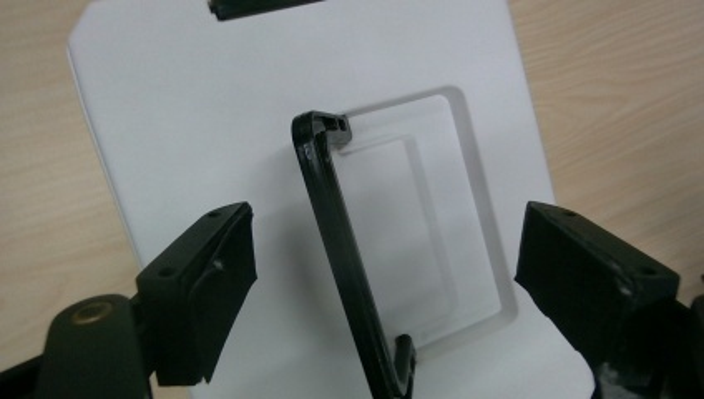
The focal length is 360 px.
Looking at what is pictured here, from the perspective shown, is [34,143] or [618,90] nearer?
[34,143]

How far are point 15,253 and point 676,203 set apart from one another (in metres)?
0.580

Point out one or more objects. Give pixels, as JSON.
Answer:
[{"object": "flat lid", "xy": [191, 107]}, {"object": "handle", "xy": [336, 241]}]

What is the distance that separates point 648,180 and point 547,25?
189 mm

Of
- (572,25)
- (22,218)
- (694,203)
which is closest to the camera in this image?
(22,218)

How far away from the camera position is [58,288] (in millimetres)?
246

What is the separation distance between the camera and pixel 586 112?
340mm

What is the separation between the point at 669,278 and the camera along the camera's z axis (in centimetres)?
6.4

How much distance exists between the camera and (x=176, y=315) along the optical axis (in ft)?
0.214

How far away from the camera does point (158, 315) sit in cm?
6.5

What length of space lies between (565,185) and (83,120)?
1.315 feet

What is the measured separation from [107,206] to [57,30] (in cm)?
12.2

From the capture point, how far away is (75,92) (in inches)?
9.65

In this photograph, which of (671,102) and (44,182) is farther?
(671,102)

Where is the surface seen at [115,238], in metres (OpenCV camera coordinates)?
(-0.166, 0.027, 0.251)

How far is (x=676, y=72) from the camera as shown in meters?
0.361

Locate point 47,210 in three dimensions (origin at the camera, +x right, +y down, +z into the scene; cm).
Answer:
(-20.7, 0.7, 24.2)

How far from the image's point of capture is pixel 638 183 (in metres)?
0.360
